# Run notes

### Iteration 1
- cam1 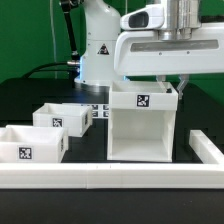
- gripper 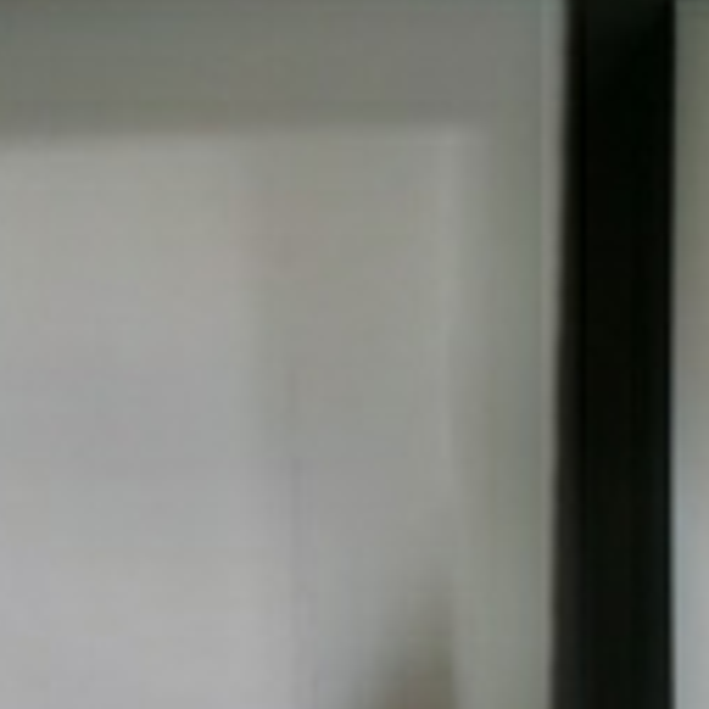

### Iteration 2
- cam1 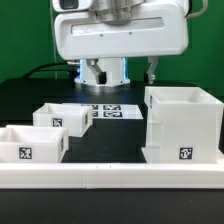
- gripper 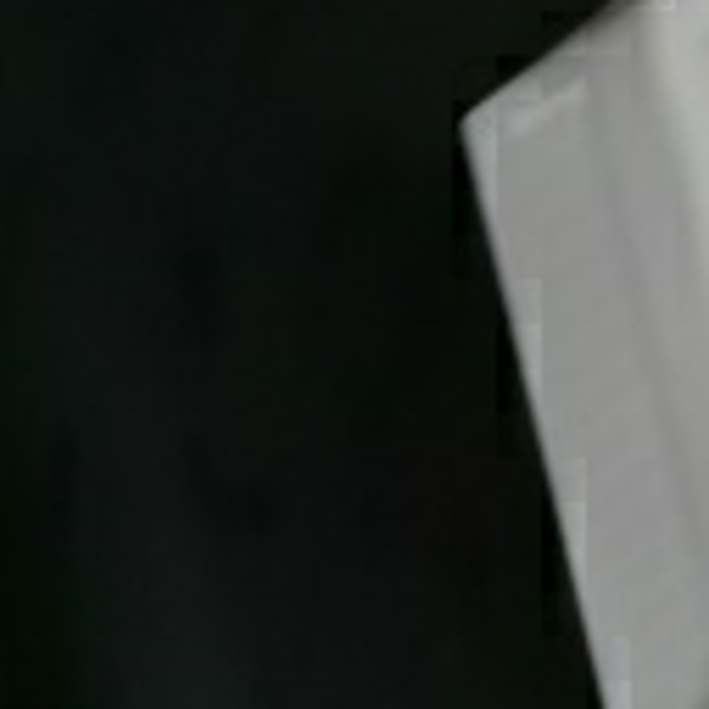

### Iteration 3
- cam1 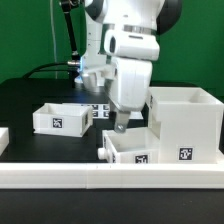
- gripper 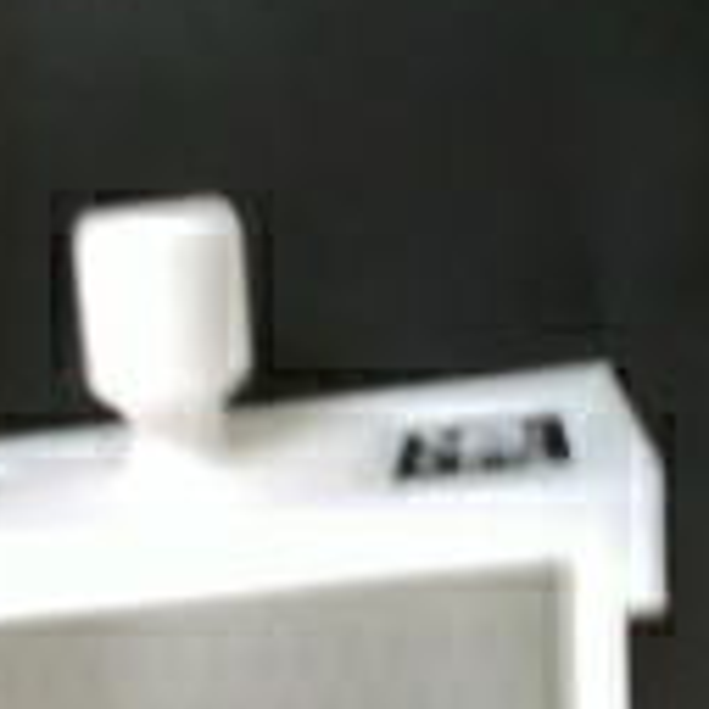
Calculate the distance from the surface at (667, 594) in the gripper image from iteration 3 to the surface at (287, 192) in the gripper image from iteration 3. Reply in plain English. 0.069 metres or so.
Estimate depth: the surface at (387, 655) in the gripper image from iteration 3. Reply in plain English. Maybe 0.140 metres.
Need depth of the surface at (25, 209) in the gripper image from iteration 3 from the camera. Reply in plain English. It's 0.145 metres away.
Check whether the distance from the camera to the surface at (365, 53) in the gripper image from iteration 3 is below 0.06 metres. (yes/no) no
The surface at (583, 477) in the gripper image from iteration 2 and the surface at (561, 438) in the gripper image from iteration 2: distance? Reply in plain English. Best guess: 0.008 metres.
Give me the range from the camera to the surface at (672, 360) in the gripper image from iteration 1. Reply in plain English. About 0.174 metres.
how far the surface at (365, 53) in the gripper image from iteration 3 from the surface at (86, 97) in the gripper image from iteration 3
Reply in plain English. Close to 0.044 metres.
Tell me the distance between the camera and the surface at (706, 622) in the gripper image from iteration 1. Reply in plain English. I'd say 0.162 metres.
